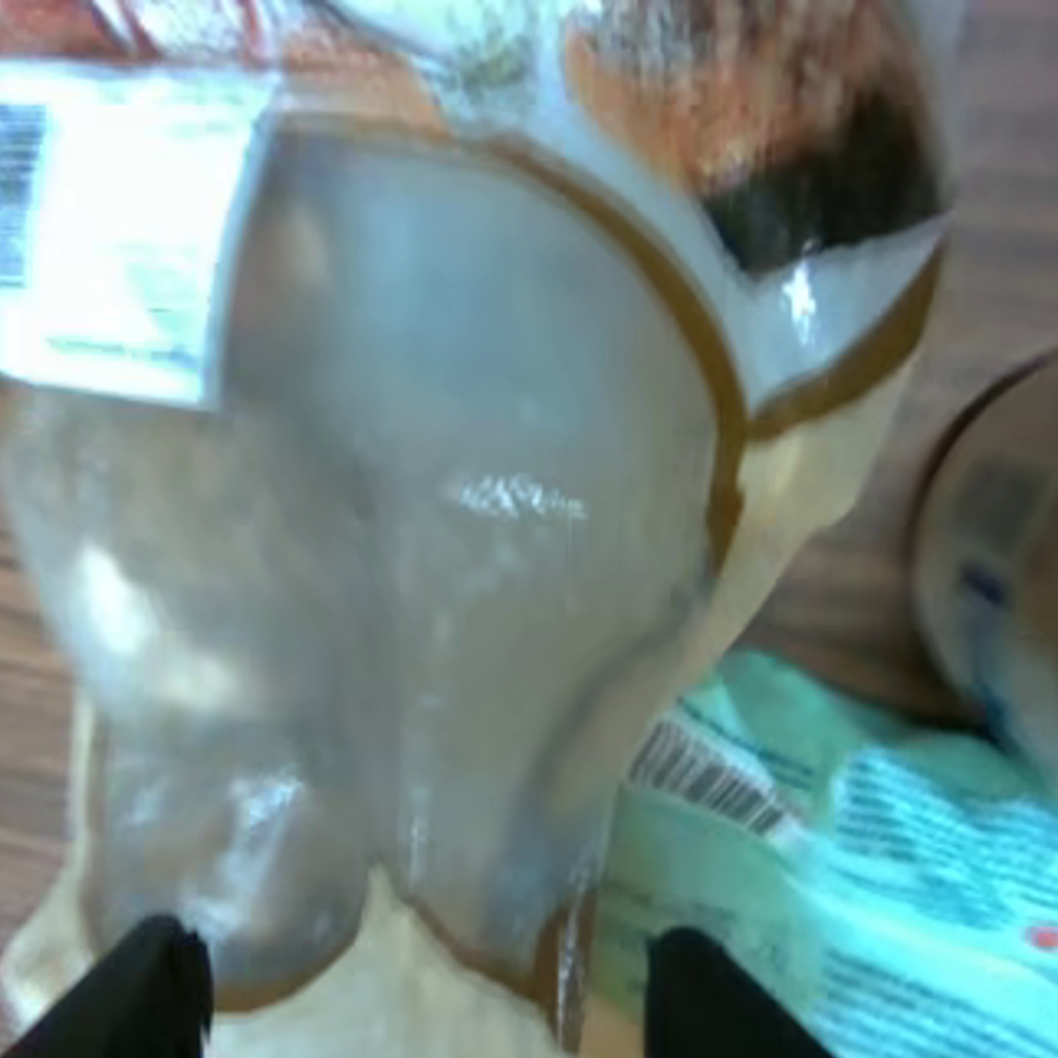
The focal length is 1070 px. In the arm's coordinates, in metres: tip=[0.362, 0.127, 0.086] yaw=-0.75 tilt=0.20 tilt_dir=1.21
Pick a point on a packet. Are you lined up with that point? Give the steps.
Packet: pixel (448, 277)
Going straight down, the gripper lands at: (495, 656)
Offset right in the image ≈ -0.003 m
Offset up in the image ≈ 0.062 m
Image right, in the arm's axes = (cos(yaw), sin(yaw)) = (cos(-0.75), sin(-0.75)) = (0.732, -0.682)
Image up, in the arm's axes = (-sin(yaw), cos(yaw)) = (0.682, 0.732)
Move = offset right × image right + offset up × image up = -0.003 × (0.732, -0.682) + 0.062 × (0.682, 0.732) = (0.040, 0.047) m
New position = tip + move = (0.362, 0.127) + (0.040, 0.047) = (0.402, 0.174) m
Length of the move = √(0.040² + 0.047²) = 0.062 m
Lined up (within 0.02 m)? 0.062 ≥ 0.02, so no
